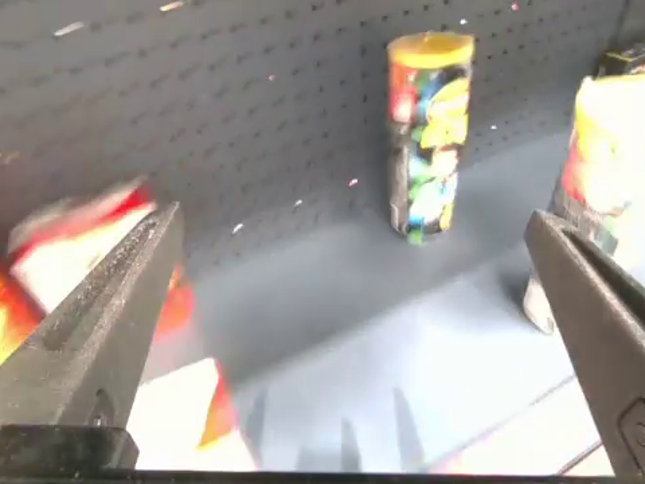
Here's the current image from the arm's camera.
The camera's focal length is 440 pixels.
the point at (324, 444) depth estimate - 336 millimeters
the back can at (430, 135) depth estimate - 415 millimeters
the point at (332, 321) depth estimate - 428 millimeters
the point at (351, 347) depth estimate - 406 millimeters
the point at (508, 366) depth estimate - 381 millimeters
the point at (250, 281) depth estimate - 474 millimeters
